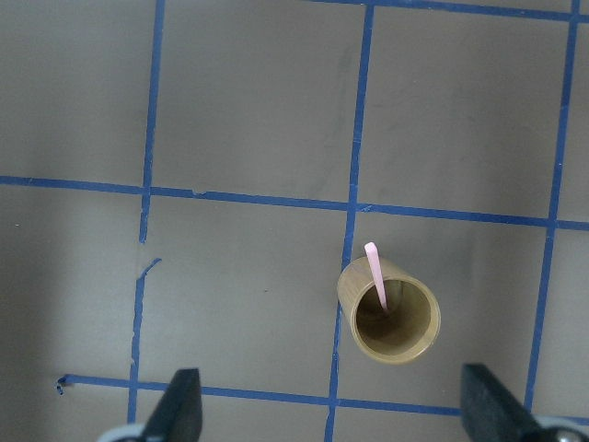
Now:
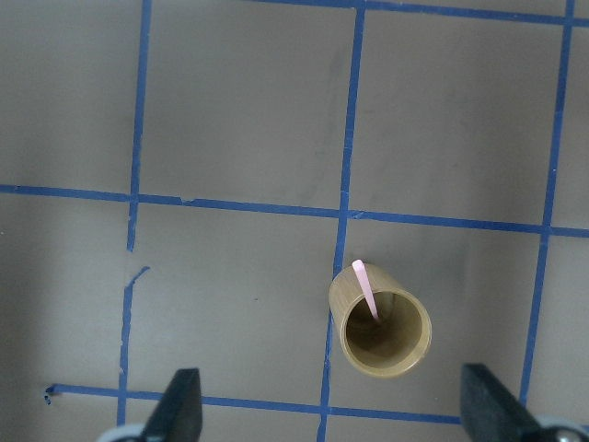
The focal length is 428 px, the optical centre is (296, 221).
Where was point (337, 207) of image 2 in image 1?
[346, 200]
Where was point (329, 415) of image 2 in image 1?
[337, 407]
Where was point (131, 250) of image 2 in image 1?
[143, 241]
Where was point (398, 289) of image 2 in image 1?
[407, 277]
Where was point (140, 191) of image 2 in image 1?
[152, 184]
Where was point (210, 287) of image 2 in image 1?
[220, 279]
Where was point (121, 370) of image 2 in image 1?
[132, 361]
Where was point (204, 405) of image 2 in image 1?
[212, 398]
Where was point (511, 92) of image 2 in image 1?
[517, 87]
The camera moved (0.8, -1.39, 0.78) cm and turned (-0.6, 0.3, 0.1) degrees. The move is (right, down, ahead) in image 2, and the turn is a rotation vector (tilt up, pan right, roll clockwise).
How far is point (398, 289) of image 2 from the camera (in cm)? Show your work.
Match in image 1: (407, 277)
Lens distortion: small
Without the rotation = (407, 277) rotated by (0.6, -0.3, -0.1) degrees = (405, 272)
Shift in y = 272 − 289 = -17 px
Pixels from centre = 272 − 221 = 51 px
Depth = (focal length × move down − pixels from centre × move ahead) ÷ shift = (428 × (-1.39) − 51 × 0.78) ÷ (-17) = (-594.92 − 39.78) ÷ (-17) = -634.7 ÷ (-17) = 37.3 cm
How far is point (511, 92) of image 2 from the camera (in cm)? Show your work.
Match in image 1: (517, 87)
Lens distortion: small
Without the rotation = (517, 87) rotated by (0.6, -0.3, -0.1) degrees = (515, 82)
Shift in y = 82 − 92 = -10 px
Pixels from centre = 82 − 221 = -139 px
Depth = (focal length × move down − pixels from centre × move ahead) ÷ shift = (428 × (-1.39) − (-139) × 0.78) ÷ (-10) = (-594.92 − (-108.42)) ÷ (-10) = -486.5 ÷ (-10) = 48.6 cm
